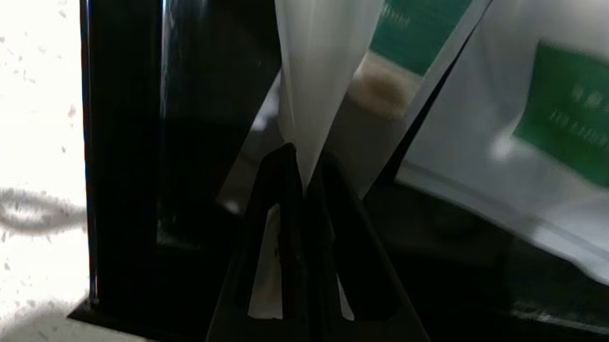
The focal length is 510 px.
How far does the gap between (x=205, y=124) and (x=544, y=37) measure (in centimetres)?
9.5

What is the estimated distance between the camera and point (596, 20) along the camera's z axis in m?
0.115

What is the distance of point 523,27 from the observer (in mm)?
126

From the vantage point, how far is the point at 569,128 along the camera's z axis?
124 mm

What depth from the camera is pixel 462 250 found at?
0.159 metres

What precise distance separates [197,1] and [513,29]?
0.280ft

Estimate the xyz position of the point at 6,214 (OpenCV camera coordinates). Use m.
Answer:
(-0.117, 0.017, 0.190)

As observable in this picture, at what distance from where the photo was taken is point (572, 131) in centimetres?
12.4

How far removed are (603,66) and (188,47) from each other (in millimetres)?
107

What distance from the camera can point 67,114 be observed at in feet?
0.570

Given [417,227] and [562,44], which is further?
[417,227]

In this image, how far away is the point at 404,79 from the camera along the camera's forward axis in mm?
141

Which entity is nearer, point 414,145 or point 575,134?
point 575,134

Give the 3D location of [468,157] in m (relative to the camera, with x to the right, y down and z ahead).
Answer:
(0.043, -0.004, 0.141)

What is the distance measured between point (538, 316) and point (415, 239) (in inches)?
1.71

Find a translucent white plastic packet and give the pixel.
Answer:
(335, 16)

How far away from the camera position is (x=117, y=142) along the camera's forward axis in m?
0.136
